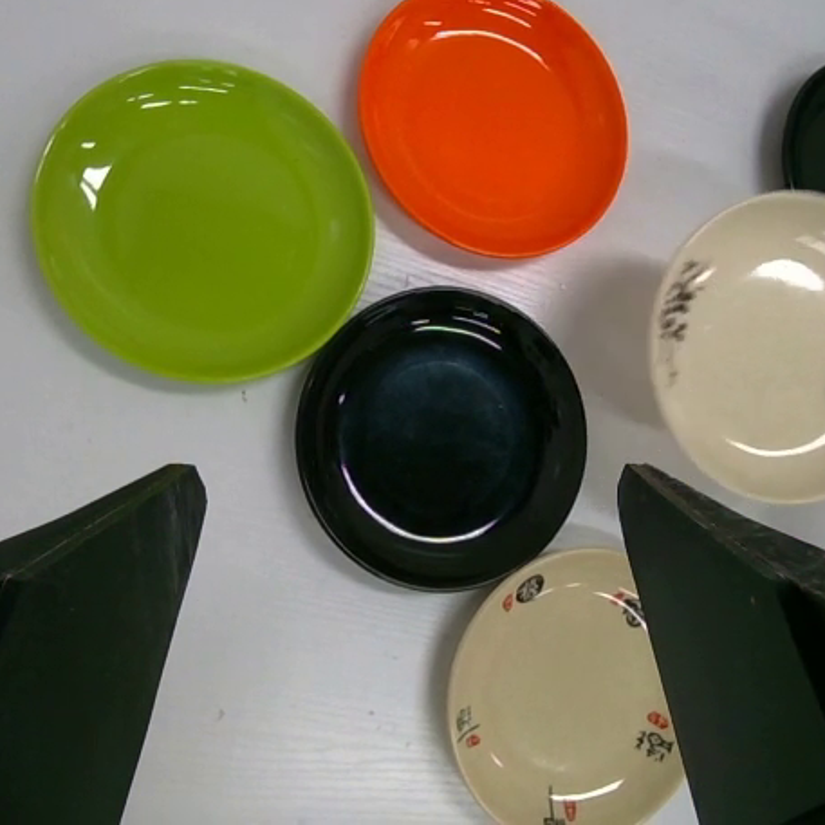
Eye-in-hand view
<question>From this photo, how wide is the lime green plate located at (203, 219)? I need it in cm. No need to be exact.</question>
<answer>15 cm</answer>
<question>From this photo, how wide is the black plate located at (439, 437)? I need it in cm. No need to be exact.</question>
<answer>15 cm</answer>
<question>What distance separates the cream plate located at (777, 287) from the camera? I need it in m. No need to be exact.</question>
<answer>0.35 m</answer>
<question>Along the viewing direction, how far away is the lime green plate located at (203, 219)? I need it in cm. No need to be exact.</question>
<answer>33 cm</answer>
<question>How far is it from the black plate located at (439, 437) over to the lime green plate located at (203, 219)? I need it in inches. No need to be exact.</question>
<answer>6 in</answer>
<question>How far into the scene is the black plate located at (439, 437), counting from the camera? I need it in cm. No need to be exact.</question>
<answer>36 cm</answer>
